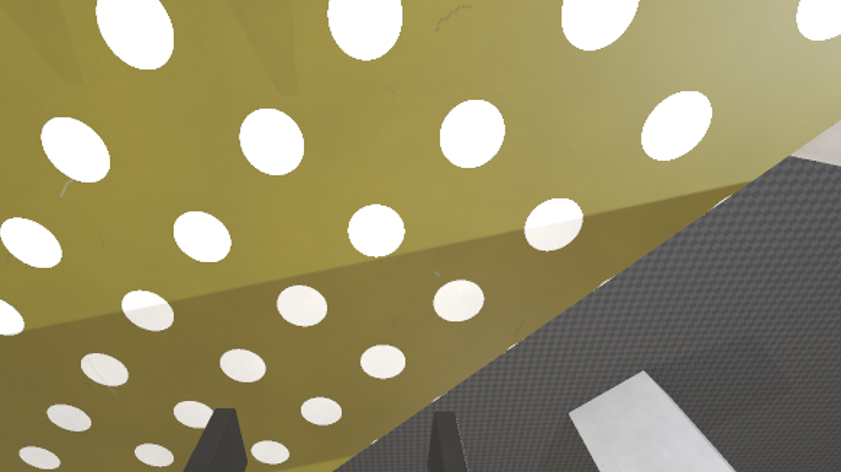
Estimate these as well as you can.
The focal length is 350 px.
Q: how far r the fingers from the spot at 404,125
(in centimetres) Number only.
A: 9.8
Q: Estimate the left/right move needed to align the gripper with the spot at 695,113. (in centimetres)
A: 11.3 right
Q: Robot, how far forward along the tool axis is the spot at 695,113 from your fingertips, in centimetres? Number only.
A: 5.4
